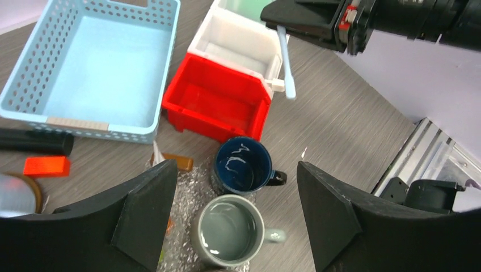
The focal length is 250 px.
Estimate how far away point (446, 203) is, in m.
0.341
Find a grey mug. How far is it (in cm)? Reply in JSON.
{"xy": [226, 229], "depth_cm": 40.4}
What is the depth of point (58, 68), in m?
0.442
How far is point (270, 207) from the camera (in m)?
0.438
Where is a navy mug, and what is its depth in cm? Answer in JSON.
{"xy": [244, 164], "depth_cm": 43.5}
